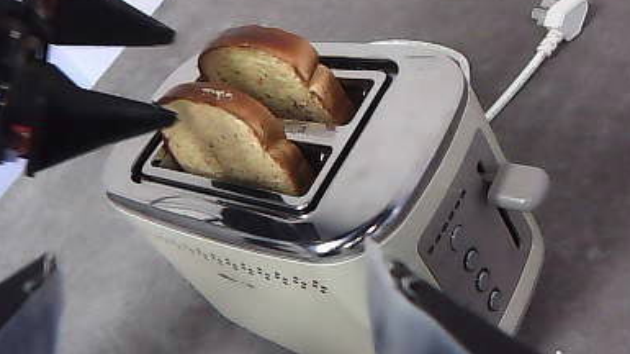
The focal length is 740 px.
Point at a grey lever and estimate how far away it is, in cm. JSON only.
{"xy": [519, 189], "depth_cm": 40.4}
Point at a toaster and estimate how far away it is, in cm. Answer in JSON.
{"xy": [418, 177], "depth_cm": 37.8}
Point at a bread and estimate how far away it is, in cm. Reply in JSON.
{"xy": [225, 136], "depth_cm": 44.3}
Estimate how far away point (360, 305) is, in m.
0.401
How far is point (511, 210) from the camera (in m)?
0.444
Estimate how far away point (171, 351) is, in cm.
63.6
